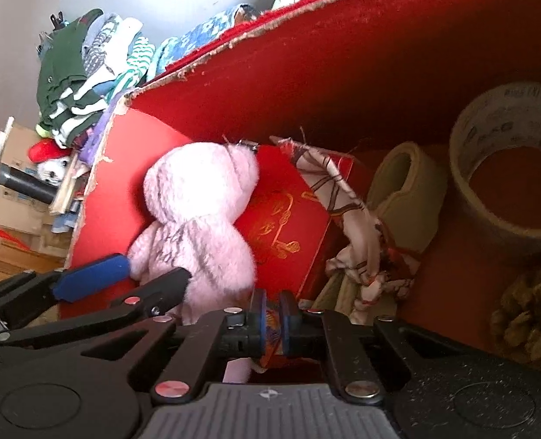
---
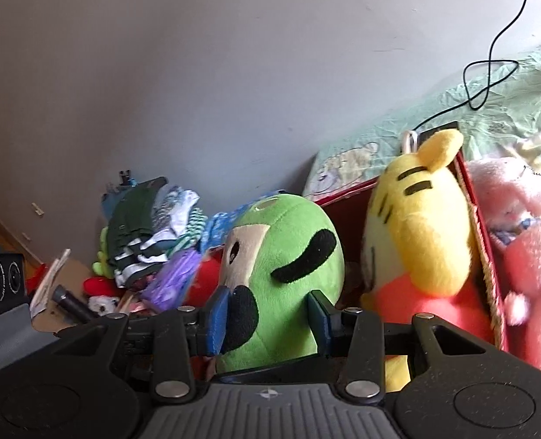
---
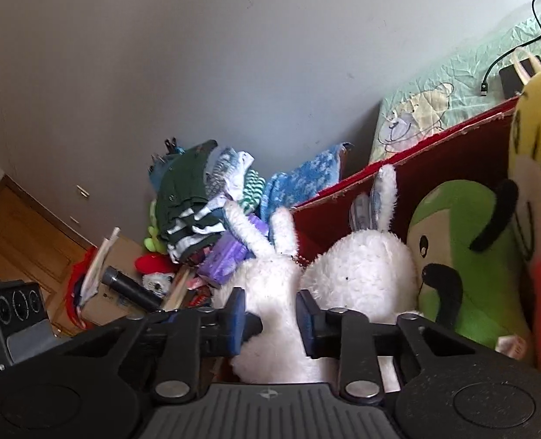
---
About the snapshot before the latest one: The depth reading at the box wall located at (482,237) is 15.2 cm.
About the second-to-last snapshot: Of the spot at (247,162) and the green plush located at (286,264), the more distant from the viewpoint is the spot at (247,162).
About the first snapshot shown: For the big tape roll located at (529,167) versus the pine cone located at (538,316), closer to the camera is the pine cone.
